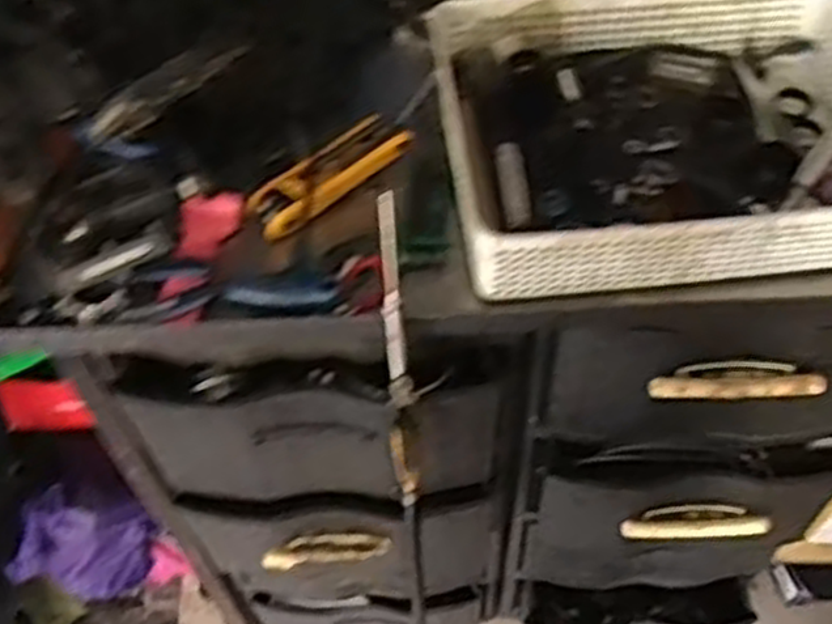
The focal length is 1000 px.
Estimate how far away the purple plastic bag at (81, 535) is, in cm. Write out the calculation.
Edges: (7, 566), (152, 566)
Actual size ≈ 19.0 cm
Apparent size = 152 − 7 = 145 px
Depth = focal length × actual size / apparent size = 1000 × 19.0 / 145 = 131.0 cm
